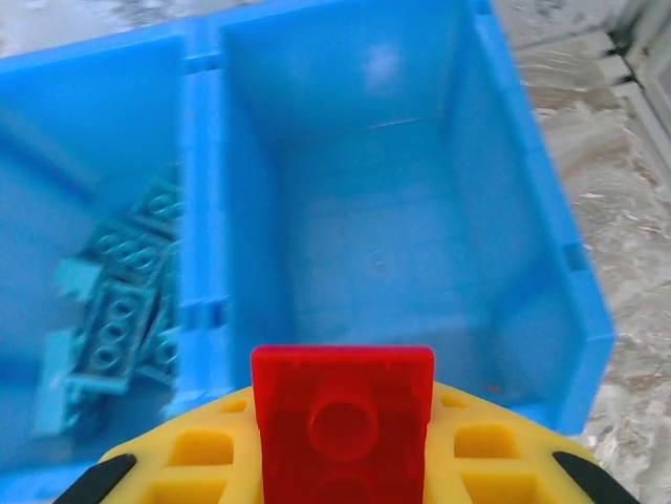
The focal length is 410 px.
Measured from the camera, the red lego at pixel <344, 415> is six centimetres away.
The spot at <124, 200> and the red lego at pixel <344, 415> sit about thirty-two centimetres from each other.
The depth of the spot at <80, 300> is twenty-eight centimetres.
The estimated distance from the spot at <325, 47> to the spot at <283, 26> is three centimetres.
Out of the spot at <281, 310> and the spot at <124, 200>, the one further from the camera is the spot at <124, 200>.
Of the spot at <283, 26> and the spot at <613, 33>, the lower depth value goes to the spot at <283, 26>.
